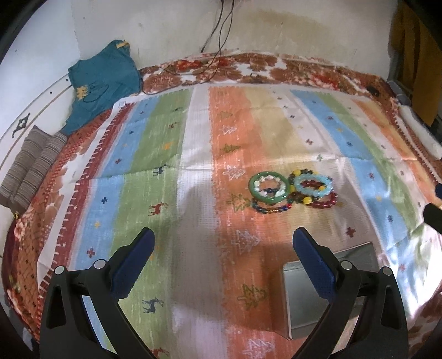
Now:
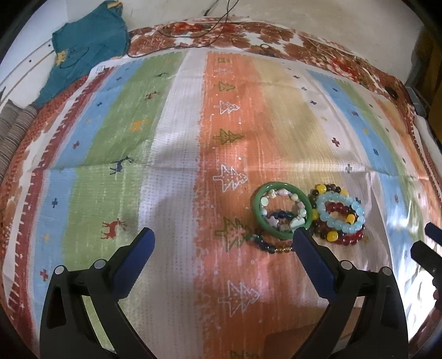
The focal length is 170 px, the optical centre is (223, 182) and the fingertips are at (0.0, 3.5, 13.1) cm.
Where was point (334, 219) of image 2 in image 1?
[307, 189]
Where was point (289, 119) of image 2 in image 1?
[273, 131]
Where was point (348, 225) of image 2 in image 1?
[317, 190]
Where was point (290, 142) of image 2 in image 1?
[273, 146]
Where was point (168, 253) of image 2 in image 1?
[197, 215]
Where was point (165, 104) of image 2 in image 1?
[185, 130]
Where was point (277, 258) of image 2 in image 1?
[269, 217]
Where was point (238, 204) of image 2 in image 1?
[240, 186]
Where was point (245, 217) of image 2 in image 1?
[245, 193]
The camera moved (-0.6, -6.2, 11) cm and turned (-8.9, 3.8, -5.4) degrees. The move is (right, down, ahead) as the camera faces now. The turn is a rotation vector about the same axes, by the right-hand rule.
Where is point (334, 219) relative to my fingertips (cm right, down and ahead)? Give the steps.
Same point in image 1: (307, 189)
Lens distortion: too large to triangulate
Depth ≈ 16.7 cm
Right of the camera ≈ 13.1 cm
Down from the camera ≈ 4.5 cm
Offset = (right, down, depth) - fingertips = (13.1, 4.5, 16.7) - (0.0, 3.5, 13.1) = (13.1, 1.0, 3.6) cm
Between the fingers? no
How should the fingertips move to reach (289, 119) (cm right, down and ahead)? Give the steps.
Same point in image 1: (273, 131)
Lens distortion: too large to triangulate
Depth ≈ 26.3 cm
Right of the camera ≈ 11.4 cm
Down from the camera ≈ -10.8 cm
Offset = (right, down, depth) - fingertips = (11.4, -10.8, 26.3) - (0.0, 3.5, 13.1) = (11.4, -14.3, 13.2) cm
Between the fingers? no
